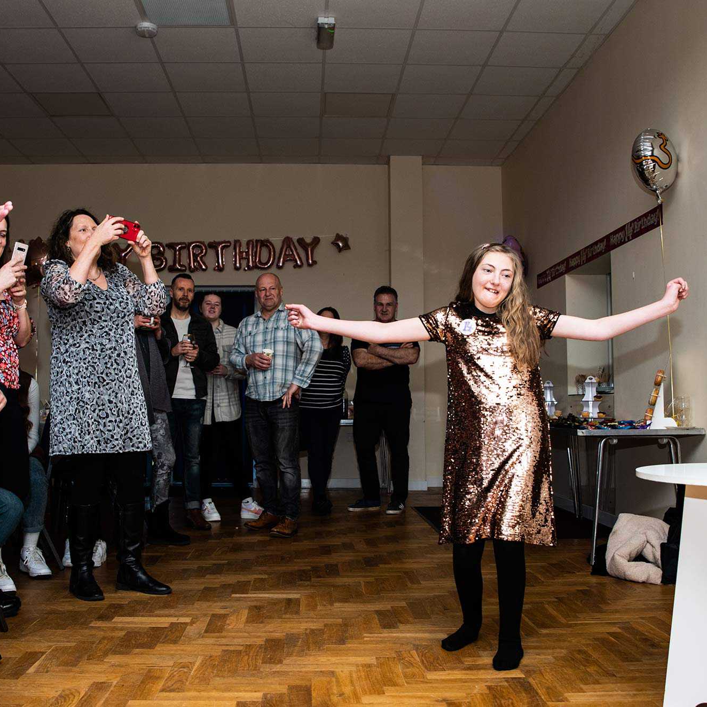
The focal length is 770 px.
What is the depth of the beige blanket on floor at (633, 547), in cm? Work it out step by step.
Edge pixels: (640, 515), (630, 581)
Actual span ≈ 30.7 cm
Apparent span = √((640 − 630)² + (581 − 515)²) = 67 px
Depth = focal length × actual span ÷ apparent span = 770 × 30.7 ÷ 67 = 352.8 cm
